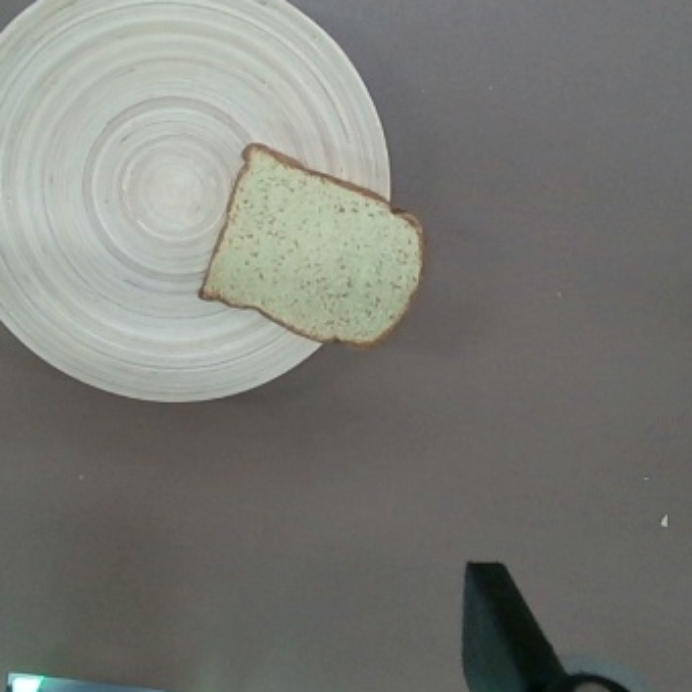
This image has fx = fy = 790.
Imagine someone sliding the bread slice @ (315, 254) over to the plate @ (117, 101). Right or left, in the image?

left

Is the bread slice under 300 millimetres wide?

yep

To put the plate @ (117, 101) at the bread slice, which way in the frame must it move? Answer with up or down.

down

